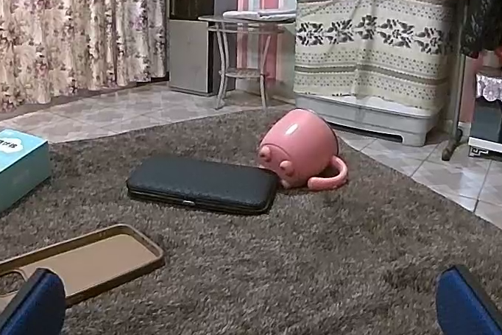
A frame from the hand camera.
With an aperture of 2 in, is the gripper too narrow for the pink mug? Yes
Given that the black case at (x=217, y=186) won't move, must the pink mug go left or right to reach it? Left
